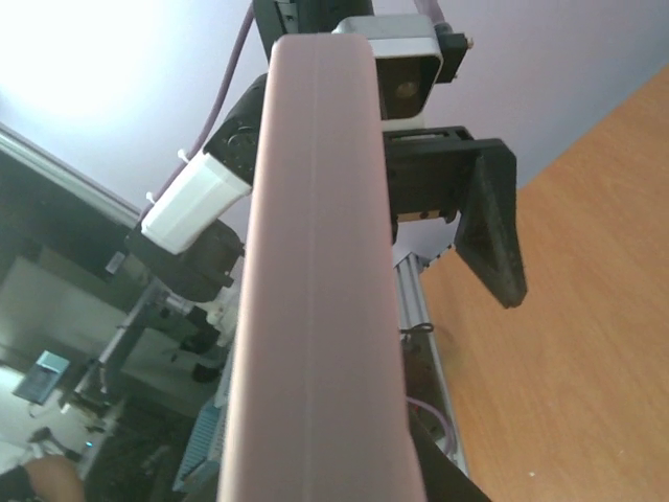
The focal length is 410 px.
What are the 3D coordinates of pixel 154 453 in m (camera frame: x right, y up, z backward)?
(-1.380, -1.596, -3.166)

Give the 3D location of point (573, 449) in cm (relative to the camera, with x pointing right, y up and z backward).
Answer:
(24.3, -20.2, -40.8)

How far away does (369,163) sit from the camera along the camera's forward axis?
0.237 ft

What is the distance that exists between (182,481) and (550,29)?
139.2 centimetres

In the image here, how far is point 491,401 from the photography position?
51.6 cm

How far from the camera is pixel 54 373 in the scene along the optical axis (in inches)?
119.03

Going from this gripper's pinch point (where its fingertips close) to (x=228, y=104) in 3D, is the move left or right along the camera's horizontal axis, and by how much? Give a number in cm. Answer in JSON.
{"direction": "left", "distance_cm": 17.2}

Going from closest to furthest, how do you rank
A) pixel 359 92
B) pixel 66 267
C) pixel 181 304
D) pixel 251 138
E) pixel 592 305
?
pixel 359 92 < pixel 251 138 < pixel 592 305 < pixel 181 304 < pixel 66 267

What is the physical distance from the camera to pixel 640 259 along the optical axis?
1.518 feet

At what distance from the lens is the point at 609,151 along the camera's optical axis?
23.24 inches

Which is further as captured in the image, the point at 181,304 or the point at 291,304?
the point at 181,304

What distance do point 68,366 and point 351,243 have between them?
3713mm

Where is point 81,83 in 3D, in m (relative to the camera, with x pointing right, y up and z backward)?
(-0.423, 0.278, -0.686)

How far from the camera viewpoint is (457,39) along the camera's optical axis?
175 millimetres

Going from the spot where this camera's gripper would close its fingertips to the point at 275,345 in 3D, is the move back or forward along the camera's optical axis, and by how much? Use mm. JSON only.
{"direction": "back", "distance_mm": 40}

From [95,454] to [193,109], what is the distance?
3.145m

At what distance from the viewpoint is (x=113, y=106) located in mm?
707

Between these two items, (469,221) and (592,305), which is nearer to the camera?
(469,221)

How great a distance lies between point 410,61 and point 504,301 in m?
0.116

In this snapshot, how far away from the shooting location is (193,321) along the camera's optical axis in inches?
116.64

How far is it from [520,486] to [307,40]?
1.622 feet

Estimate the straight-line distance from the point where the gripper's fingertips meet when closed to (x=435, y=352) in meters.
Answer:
0.591

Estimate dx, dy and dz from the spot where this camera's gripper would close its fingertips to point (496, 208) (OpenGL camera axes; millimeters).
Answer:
(79, 53, -104)

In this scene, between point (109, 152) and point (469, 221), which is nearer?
point (469, 221)

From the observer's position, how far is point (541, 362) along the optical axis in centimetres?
49.0

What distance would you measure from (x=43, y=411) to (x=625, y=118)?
384.7cm

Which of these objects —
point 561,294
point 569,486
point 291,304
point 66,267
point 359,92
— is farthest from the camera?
point 66,267
